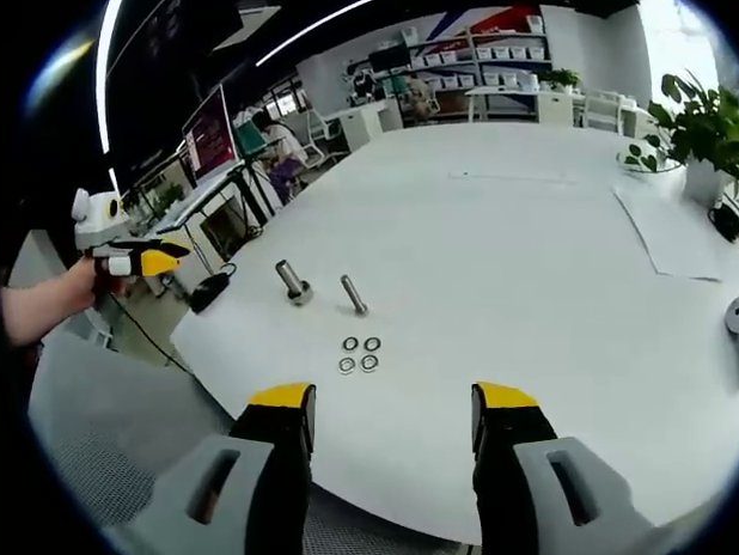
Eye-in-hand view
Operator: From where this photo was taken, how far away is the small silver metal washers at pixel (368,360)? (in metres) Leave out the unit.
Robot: 0.253
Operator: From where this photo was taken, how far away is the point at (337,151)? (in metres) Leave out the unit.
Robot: 3.324
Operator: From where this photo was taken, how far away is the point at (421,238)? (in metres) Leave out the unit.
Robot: 0.374
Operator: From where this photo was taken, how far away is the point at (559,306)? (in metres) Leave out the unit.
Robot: 0.214
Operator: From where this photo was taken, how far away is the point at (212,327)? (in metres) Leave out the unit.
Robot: 0.391
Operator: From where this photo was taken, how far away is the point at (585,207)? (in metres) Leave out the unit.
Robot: 0.301
